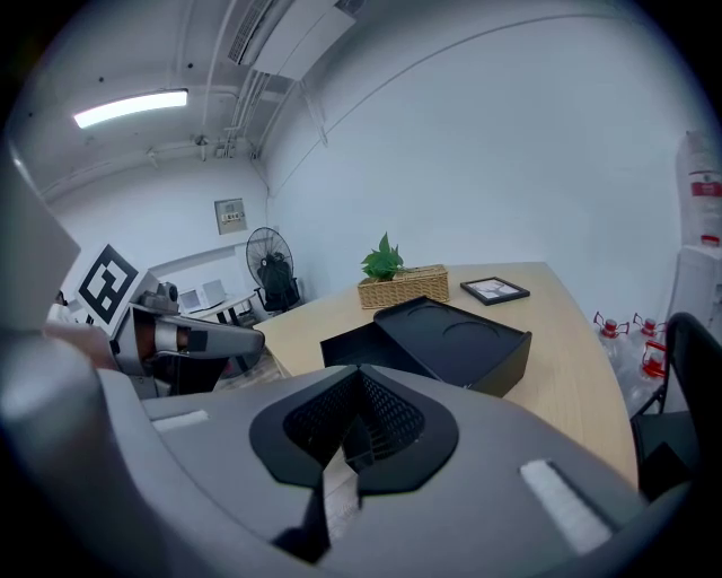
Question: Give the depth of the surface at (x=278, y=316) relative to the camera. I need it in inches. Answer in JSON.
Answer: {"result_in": 28.5}

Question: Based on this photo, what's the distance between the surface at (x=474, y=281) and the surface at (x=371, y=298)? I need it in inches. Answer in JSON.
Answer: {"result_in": 15.9}

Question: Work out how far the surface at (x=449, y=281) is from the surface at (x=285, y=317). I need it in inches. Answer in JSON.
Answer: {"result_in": 28.4}

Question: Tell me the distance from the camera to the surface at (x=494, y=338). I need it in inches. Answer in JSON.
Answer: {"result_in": 7.6}

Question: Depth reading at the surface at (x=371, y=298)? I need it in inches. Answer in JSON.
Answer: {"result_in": 23.1}

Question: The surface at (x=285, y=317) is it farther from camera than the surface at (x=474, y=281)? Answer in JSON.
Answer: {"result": true}

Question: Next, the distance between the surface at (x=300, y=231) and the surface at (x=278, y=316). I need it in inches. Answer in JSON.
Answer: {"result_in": 65.6}

